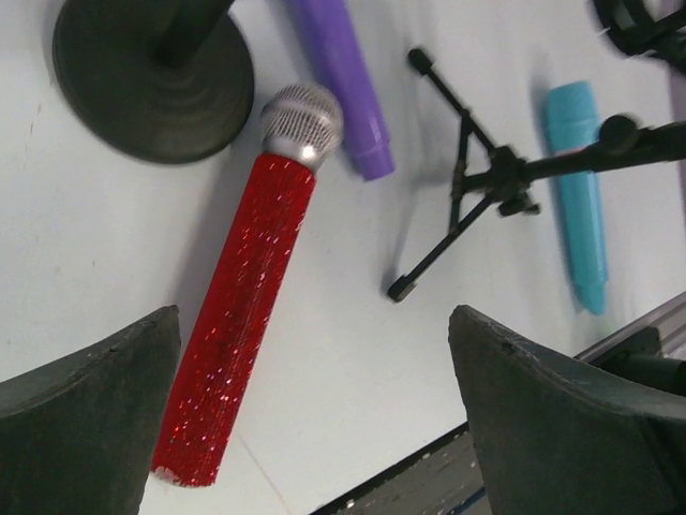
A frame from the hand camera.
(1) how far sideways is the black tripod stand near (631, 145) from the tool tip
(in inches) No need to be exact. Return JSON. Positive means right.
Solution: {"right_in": 7}
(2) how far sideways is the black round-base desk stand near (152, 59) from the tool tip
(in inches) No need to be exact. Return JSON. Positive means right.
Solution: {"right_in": -3}
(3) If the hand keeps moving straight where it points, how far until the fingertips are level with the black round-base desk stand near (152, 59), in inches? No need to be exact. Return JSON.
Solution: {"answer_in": 6}
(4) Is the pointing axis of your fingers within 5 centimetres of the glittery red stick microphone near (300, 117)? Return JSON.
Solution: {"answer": true}
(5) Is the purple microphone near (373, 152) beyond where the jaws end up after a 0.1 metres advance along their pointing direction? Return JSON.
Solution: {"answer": true}
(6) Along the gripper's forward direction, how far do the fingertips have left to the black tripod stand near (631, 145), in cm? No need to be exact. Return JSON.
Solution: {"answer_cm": 13}
